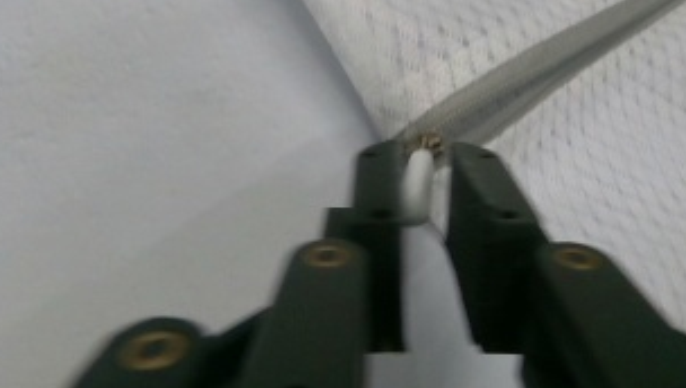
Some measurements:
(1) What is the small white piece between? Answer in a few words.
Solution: The black gripper fingers
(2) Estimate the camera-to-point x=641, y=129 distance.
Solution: 15.5 cm
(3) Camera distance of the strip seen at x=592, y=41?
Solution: 16.1 cm
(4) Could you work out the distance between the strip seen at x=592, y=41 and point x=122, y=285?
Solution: 16.1 cm
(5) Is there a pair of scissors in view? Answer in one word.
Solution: No
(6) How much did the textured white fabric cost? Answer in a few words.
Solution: Can't tell from the photo
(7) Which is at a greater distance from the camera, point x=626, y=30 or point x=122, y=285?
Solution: point x=626, y=30
